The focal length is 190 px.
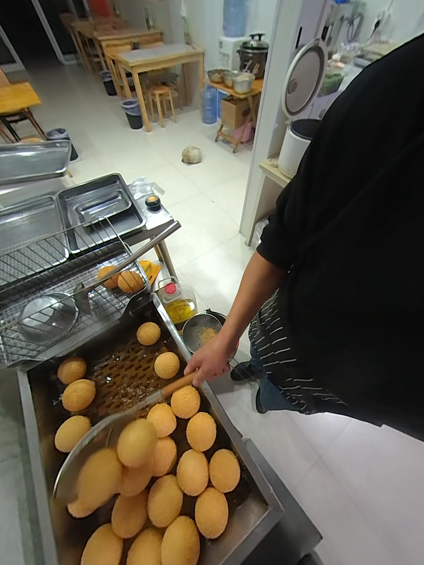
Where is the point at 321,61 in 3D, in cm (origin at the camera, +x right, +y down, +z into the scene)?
(51.3, -103.5, 89.1)

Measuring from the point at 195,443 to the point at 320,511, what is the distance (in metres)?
0.891

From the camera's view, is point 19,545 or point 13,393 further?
point 13,393

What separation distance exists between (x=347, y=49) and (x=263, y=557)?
2959mm

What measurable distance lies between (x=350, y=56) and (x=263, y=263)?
7.839 feet

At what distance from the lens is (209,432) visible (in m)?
0.543

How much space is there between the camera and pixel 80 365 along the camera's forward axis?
2.094 feet

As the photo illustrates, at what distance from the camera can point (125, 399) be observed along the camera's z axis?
0.620 meters

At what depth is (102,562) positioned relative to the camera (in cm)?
42.8

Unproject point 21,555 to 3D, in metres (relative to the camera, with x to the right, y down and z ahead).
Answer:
(-0.472, 0.679, 0.472)

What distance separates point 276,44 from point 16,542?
191.5 cm

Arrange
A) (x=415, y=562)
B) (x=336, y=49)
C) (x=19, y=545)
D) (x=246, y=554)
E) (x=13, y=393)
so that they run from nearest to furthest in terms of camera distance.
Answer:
(x=246, y=554) → (x=19, y=545) → (x=13, y=393) → (x=415, y=562) → (x=336, y=49)

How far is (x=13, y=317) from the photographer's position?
0.650 metres

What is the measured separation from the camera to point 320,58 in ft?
2.877

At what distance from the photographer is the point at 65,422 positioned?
1.829 feet

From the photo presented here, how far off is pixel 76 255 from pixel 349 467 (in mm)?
1673

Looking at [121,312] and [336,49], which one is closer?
[121,312]

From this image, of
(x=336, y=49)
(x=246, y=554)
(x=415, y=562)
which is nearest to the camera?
(x=246, y=554)

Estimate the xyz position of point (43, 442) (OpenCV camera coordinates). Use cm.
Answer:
(-49.1, 46.8, 55.5)

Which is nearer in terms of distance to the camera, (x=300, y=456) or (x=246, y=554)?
(x=246, y=554)

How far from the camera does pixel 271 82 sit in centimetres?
97.0

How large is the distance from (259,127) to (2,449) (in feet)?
6.003

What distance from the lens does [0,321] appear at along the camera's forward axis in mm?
639
